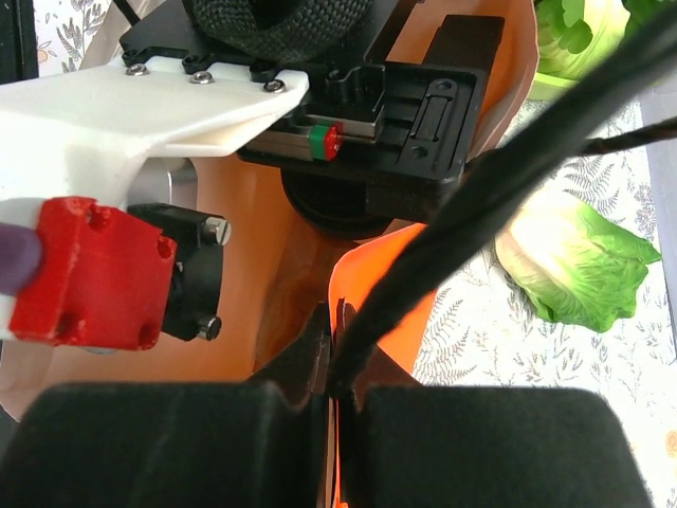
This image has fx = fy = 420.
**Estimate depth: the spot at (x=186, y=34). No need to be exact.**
Seen from the camera, the spot at (x=186, y=34) lies at a depth of 113 mm.

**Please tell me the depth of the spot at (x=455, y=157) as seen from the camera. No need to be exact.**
The spot at (x=455, y=157) lies at roughly 102 mm from the camera.

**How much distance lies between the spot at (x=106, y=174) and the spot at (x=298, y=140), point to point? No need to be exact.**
The spot at (x=298, y=140) lies at a distance from the spot at (x=106, y=174) of about 48 mm.

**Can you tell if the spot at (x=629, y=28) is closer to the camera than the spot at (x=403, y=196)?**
No

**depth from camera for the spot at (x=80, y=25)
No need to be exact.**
Looking through the camera, the spot at (x=80, y=25) is about 343 mm away.

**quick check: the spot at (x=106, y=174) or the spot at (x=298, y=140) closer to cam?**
Weighing the spot at (x=106, y=174) against the spot at (x=298, y=140) for camera distance, the nearer is the spot at (x=106, y=174).

